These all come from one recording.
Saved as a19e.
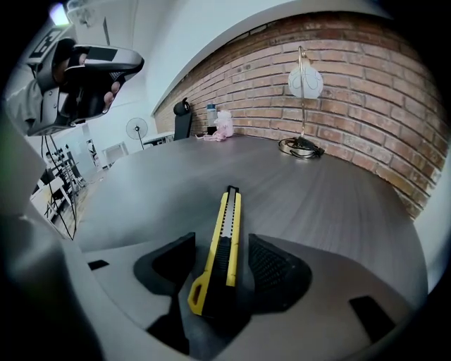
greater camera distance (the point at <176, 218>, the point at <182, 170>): the point at <182, 170>
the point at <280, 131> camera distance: 19in
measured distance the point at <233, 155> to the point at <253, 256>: 12in
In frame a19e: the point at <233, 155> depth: 14in
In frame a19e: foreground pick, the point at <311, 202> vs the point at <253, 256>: the point at <253, 256>
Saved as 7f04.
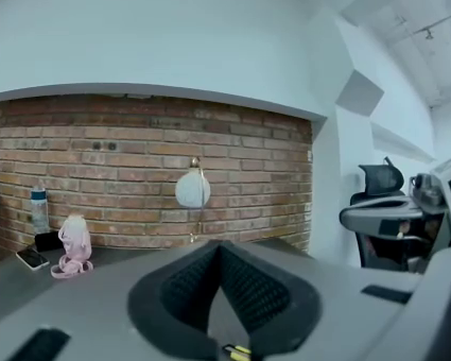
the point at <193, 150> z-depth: 27in
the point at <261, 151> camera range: 31in
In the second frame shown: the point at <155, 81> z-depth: 20in
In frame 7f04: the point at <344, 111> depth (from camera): 29in
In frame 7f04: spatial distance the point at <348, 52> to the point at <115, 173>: 50in
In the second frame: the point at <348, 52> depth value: 22in
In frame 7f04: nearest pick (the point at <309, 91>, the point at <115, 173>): the point at <115, 173>
